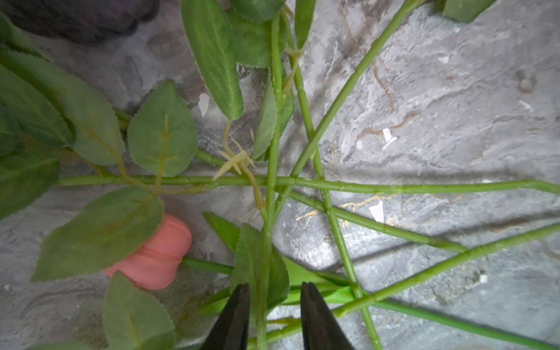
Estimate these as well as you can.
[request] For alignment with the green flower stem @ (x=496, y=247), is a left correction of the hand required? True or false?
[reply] False.
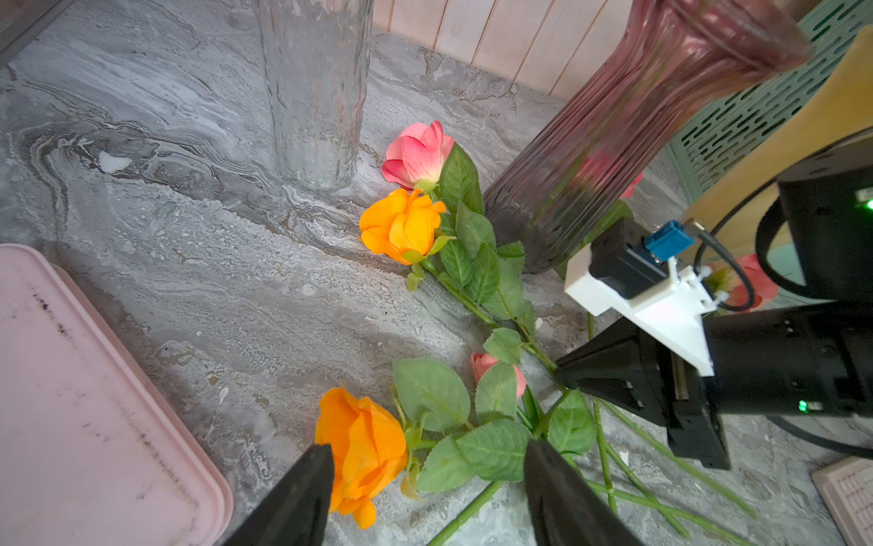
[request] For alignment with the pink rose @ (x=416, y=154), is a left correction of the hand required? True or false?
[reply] True.
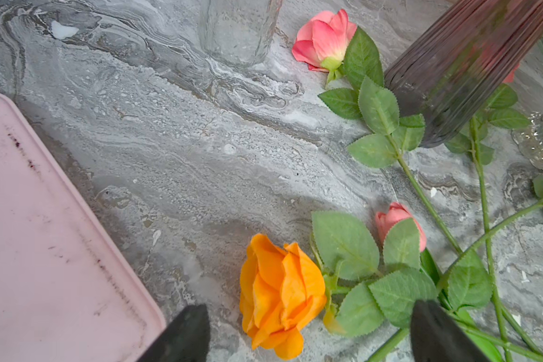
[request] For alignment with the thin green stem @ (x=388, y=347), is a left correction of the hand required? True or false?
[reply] False.
